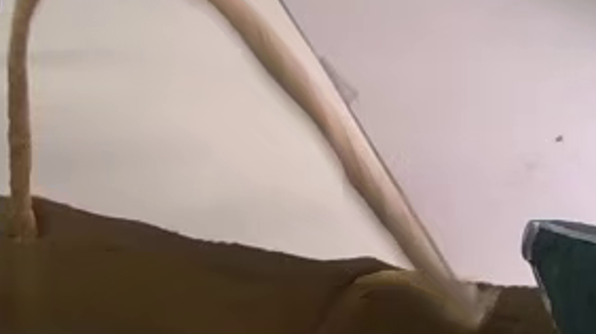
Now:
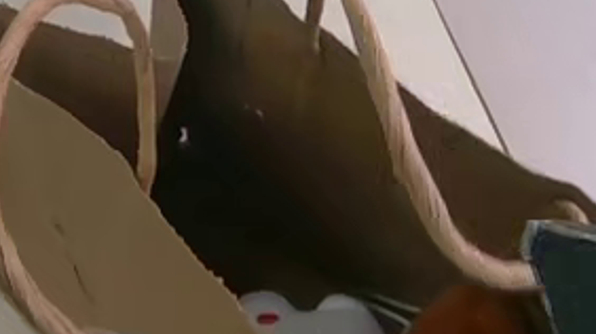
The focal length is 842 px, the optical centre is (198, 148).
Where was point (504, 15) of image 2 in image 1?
[428, 133]
